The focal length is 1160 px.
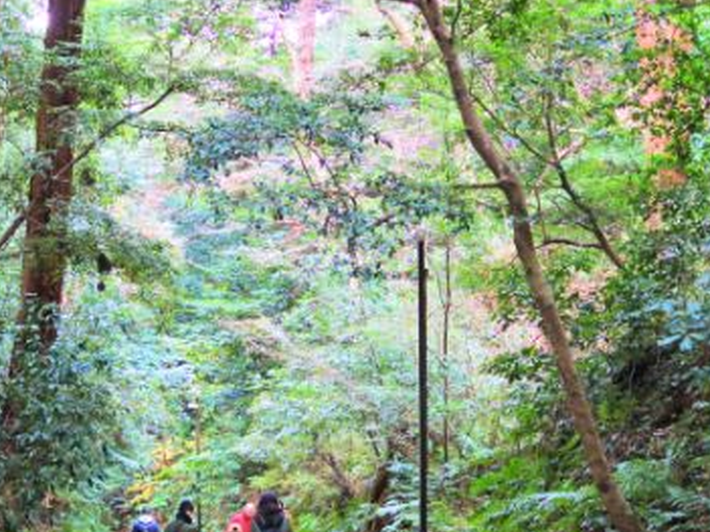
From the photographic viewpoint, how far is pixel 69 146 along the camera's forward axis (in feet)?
35.2

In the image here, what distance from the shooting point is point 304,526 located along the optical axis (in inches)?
1079

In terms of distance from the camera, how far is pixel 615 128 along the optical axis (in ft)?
41.0

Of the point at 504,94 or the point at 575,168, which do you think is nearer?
the point at 504,94

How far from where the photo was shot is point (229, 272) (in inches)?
1371

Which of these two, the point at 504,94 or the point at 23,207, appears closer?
the point at 23,207

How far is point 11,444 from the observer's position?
9561mm

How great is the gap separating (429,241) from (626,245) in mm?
8460

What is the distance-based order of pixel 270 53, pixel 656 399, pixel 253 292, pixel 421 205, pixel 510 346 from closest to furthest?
pixel 421 205 < pixel 656 399 < pixel 270 53 < pixel 510 346 < pixel 253 292

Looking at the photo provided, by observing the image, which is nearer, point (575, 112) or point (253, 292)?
point (575, 112)

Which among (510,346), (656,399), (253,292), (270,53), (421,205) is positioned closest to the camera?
(421,205)

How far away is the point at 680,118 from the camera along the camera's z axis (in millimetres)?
11609

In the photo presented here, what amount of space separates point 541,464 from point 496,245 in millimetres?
9442

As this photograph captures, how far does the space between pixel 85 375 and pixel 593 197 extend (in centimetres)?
641

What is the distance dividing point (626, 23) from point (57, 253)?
5.89 m

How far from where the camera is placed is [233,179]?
29616 mm

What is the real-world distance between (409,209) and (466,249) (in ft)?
36.3

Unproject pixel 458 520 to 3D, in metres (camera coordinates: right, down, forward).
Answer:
(1.49, 3.70, 16.89)

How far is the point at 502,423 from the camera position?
19.5m

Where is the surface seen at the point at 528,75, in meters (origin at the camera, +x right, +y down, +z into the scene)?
(1.67, -1.83, 11.32)

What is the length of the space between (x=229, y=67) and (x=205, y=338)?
1842 centimetres

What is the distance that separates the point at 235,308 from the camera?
2987cm

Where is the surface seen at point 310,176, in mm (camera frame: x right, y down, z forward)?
(-383, -760, 9905)
